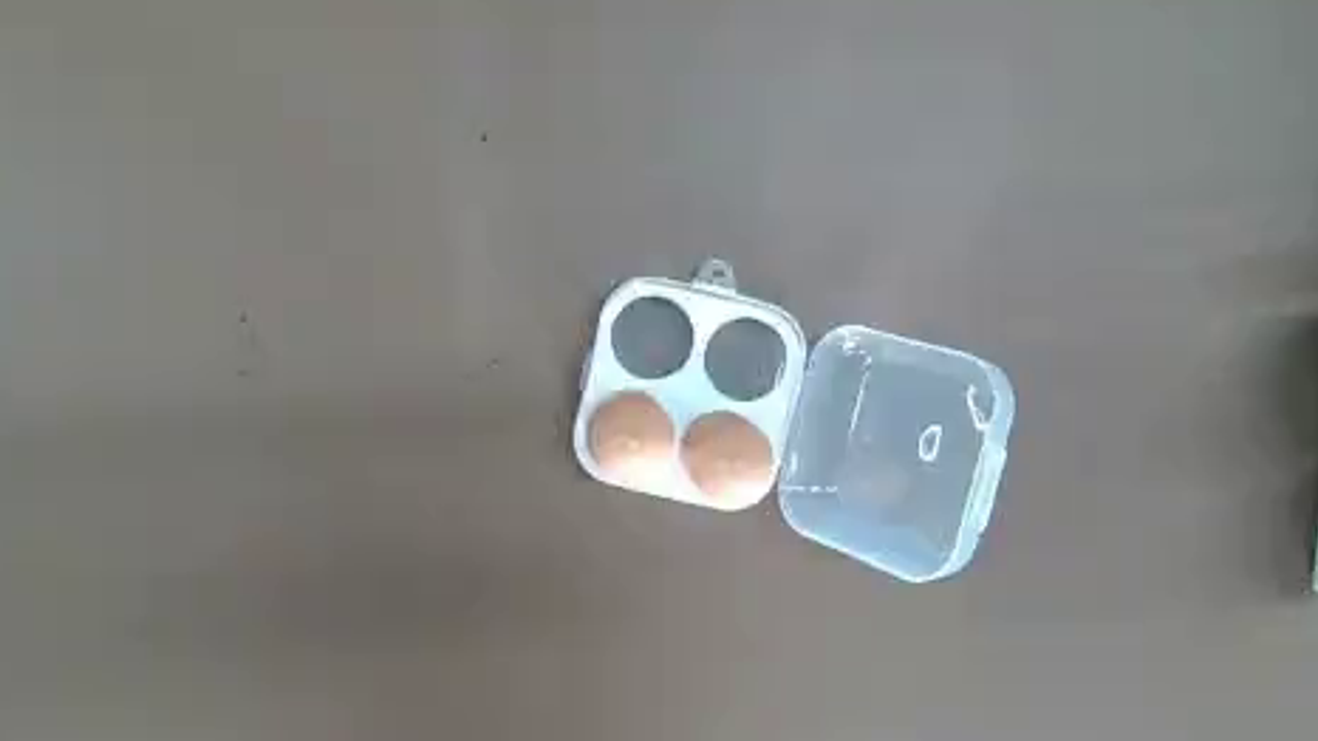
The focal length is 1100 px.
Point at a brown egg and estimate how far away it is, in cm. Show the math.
Position in the image: (728, 456)
Edges: (692, 424), (762, 494)
Size in the image = sqrt((762 - 692)^2 + (494 - 424)^2) = 99 px
True size: about 4.8 cm
Distance = focal length * true size / size in the image = 1100 * 4.8 / 99 = 53.3 cm
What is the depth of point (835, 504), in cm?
51.9
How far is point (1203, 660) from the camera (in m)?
0.575
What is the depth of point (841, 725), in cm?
58.9
